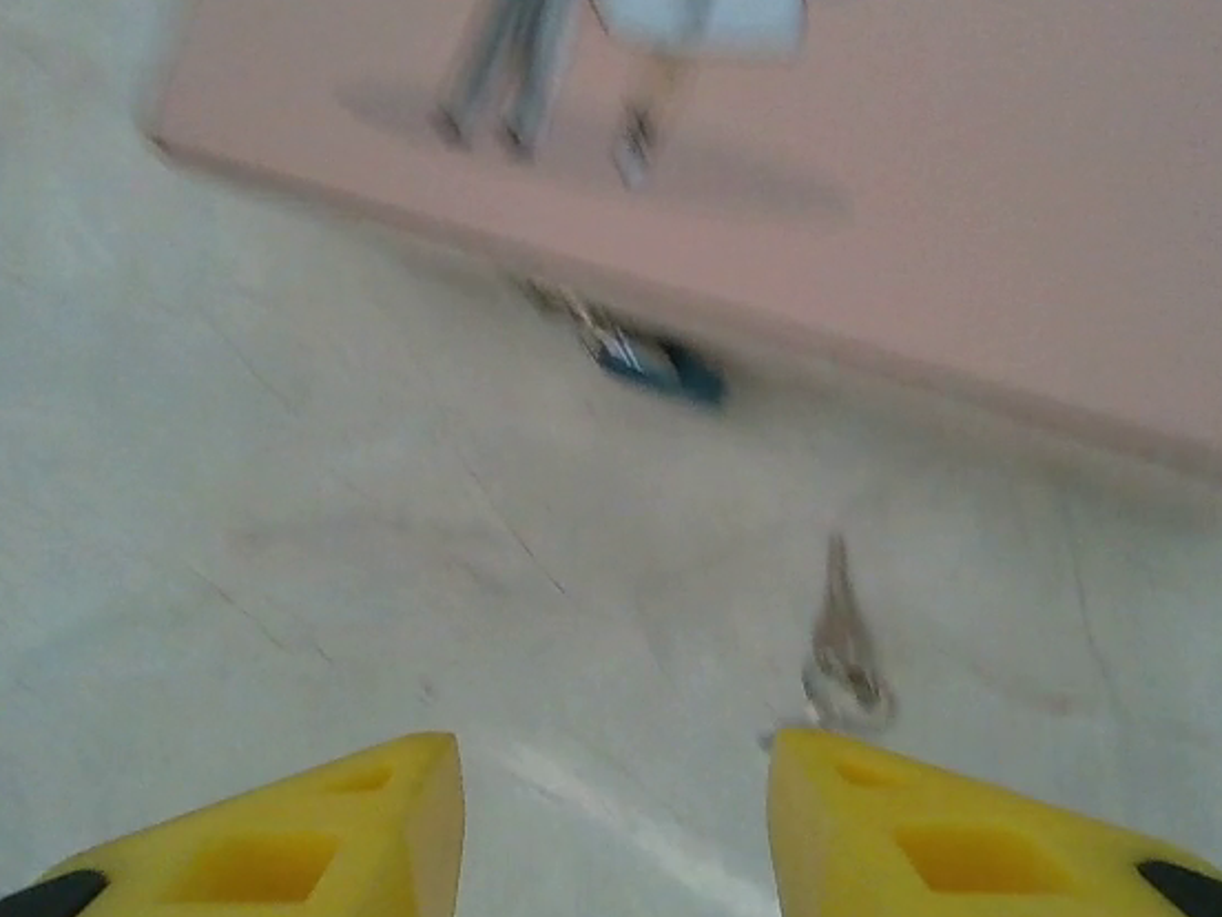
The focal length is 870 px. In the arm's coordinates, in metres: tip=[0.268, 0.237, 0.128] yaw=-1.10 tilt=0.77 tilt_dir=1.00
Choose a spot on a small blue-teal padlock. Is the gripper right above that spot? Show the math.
Small blue-teal padlock: at (658, 364)
Where the gripper would land: (837, 688)
Gap right in the image ~ -0.022 m
Gap up in the image ~ 0.066 m
Image right, in the arm's axes = (cos(yaw), sin(yaw)) = (cos(-1.10), sin(-1.10)) = (0.454, -0.891)
Image up, in the arm's axes = (-sin(yaw), cos(yaw)) = (0.891, 0.454)
Move = gap right * image right + gap up * image up = -0.022 * (0.454, -0.891) + 0.066 * (0.891, 0.454) = (0.049, 0.050) m
Goal = tip + move = (0.268, 0.237) + (0.049, 0.050) = (0.317, 0.287) m
Length of the move = sqrt(0.049**2 + 0.050**2) = 0.070 m
Lined up (within 0.02 m)? 0.070 >= 0.02, so no
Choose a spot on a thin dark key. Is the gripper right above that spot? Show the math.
Thin dark key: at (846, 645)
Where the gripper would land: (837, 688)
Gap right in the image ~ 0.003 m
Gap up in the image ~ 0.008 m
Image right, in the arm's axes = (cos(yaw), sin(yaw)) = (cos(-1.10), sin(-1.10)) = (0.454, -0.891)
Image up, in the arm's axes = (-sin(yaw), cos(yaw)) = (0.891, 0.454)
Move = gap right * image right + gap up * image up = 0.003 * (0.454, -0.891) + 0.008 * (0.891, 0.454) = (0.008, 0.001) m
Goal = tip + move = (0.268, 0.237) + (0.008, 0.001) = (0.276, 0.238) m
Length of the move = sqrt(0.008**2 + 0.001**2) = 0.008 m
Lined up (within 0.02 m)? 0.008 < 0.02, so yes
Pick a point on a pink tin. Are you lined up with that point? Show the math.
Pink tin: at (1052, 180)
Where the gripper would land: (837, 688)
Gap right in the image ~ 0.050 m
Gap up in the image ~ 0.069 m
Image right, in the arm's axes = (cos(yaw), sin(yaw)) = (cos(-1.10), sin(-1.10)) = (0.454, -0.891)
Image up, in the arm's axes = (-sin(yaw), cos(yaw)) = (0.891, 0.454)
Move = gap right * image right + gap up * image up = 0.050 * (0.454, -0.891) + 0.069 * (0.891, 0.454) = (0.084, -0.013) m
Goal = tip + move = (0.268, 0.237) + (0.084, -0.013) = (0.352, 0.224) m
Length of the move = sqrt(0.084**2 + (-0.013)**2) = 0.085 m
Lined up (within 0.02 m)? 0.085 >= 0.02, so no
